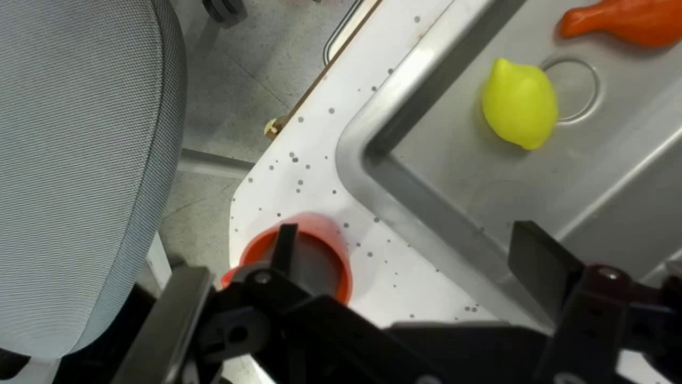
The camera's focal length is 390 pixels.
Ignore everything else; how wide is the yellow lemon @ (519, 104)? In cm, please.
4.5 centimetres or so.

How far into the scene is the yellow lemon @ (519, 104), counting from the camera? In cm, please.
Maybe 22.5 centimetres.

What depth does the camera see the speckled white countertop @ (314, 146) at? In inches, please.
Somewhere near 8.6 inches.

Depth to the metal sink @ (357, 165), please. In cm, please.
21.4 centimetres, roughly.

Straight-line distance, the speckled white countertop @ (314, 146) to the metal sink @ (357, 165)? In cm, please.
The distance is about 2.6 centimetres.

